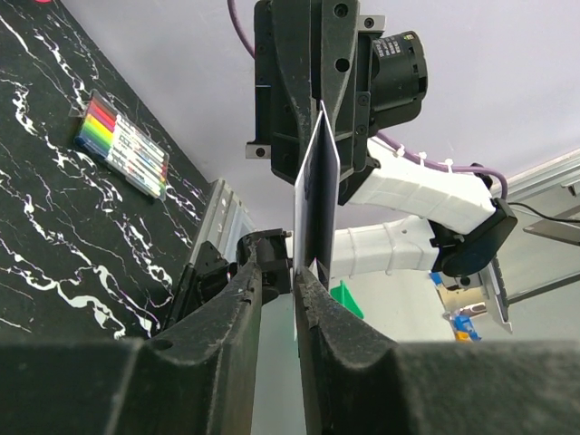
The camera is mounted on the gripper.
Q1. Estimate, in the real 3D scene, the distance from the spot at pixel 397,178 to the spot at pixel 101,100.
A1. 404 millimeters.

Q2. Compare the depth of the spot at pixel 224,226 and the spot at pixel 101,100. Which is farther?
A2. The spot at pixel 224,226.

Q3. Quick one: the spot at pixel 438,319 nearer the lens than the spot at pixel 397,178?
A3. No.

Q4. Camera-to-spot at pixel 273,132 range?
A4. 237 millimeters.

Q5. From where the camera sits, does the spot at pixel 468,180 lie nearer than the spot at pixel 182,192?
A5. Yes.

